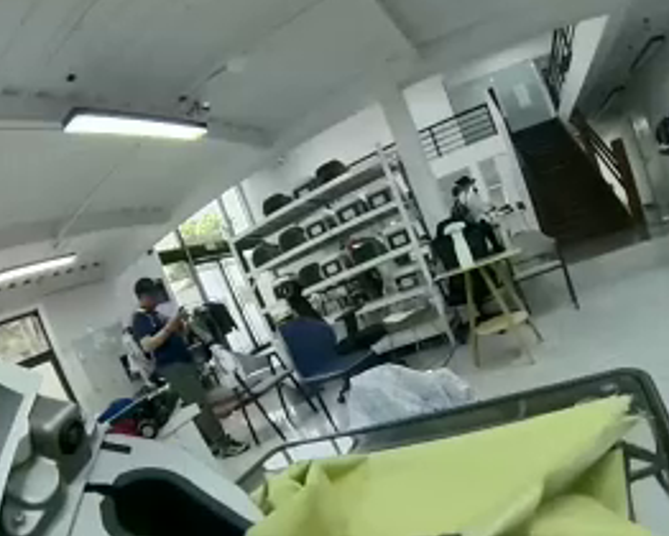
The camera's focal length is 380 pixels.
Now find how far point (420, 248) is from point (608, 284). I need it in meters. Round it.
1.8 m
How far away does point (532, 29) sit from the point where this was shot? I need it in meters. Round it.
3.1 m
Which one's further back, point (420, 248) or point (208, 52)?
point (420, 248)
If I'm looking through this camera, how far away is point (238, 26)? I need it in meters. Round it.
2.7 m
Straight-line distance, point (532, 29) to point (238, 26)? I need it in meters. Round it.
2.5 m
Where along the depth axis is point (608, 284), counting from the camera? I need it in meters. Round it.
2.9 m
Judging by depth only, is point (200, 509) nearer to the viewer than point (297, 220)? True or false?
true
